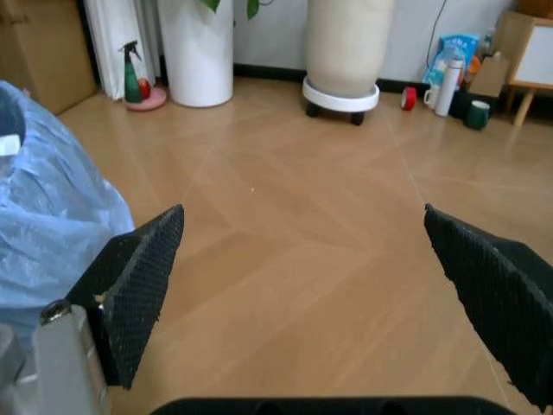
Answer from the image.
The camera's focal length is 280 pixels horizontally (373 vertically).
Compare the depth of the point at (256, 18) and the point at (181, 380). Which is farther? point at (256, 18)
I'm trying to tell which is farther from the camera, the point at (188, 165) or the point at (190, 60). point at (190, 60)
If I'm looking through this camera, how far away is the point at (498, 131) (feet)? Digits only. 4.7
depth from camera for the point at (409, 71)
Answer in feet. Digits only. 5.7
